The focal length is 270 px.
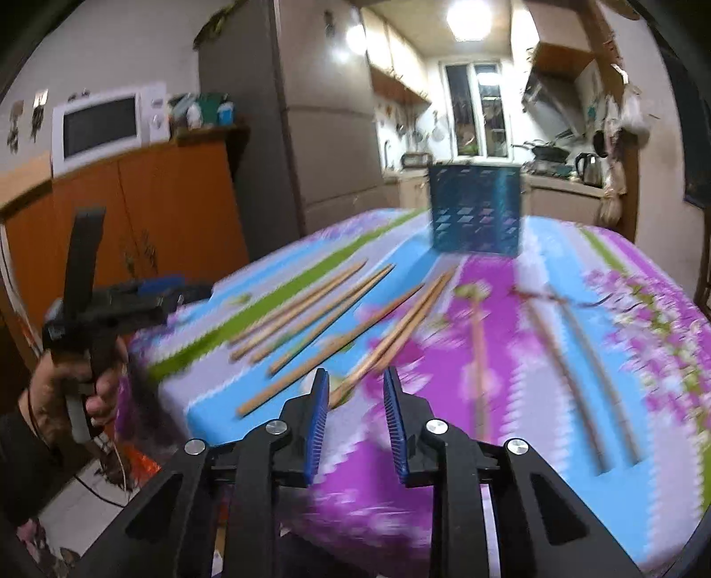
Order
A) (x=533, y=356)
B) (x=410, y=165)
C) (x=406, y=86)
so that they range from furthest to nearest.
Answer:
1. (x=410, y=165)
2. (x=406, y=86)
3. (x=533, y=356)

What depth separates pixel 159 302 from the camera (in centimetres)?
16.2

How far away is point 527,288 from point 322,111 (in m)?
0.90

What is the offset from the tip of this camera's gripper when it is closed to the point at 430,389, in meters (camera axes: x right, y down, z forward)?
(0.049, 0.019, 0.039)

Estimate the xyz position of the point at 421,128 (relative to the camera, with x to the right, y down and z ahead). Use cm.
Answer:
(81.8, -213.2, 276.7)

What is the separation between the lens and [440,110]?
257.5 cm

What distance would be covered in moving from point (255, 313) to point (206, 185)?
725 mm

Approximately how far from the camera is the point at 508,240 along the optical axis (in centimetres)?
34.8

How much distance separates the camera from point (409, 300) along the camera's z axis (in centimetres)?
28.1

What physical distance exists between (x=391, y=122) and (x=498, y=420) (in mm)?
3150

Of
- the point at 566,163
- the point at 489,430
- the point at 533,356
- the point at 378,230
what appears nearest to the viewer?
the point at 489,430

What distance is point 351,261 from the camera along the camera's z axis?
41.2cm

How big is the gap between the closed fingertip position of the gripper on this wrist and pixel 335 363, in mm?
80

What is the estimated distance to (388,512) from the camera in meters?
0.10

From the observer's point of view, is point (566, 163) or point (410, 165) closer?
point (566, 163)

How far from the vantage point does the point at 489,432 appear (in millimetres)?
129

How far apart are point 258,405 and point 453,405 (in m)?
0.13

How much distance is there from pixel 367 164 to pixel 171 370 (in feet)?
3.60

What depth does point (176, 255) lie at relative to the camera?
0.73 meters

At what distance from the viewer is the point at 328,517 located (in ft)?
0.33

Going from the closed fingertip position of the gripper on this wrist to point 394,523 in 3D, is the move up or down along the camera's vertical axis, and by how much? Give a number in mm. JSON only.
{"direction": "down", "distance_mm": 61}

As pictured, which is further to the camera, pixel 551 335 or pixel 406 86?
pixel 406 86

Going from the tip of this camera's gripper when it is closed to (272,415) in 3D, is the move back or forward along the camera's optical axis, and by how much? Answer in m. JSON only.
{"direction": "forward", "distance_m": 0.035}

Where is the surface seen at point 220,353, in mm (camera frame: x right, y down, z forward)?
(-127, 47, 237)

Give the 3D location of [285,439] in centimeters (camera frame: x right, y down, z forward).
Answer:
(-2.2, 4.3, 7.8)

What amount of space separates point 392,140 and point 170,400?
307.9cm

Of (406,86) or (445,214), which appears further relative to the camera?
(406,86)
